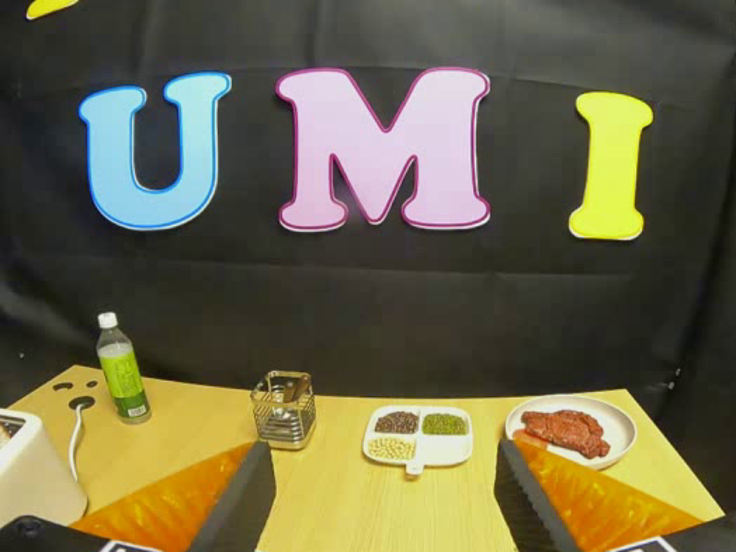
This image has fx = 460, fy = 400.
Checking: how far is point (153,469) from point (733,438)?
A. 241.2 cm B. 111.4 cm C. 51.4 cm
B.
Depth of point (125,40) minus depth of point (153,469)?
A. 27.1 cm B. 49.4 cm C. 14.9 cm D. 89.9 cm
C.
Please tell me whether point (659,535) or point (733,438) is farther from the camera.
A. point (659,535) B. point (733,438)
B.
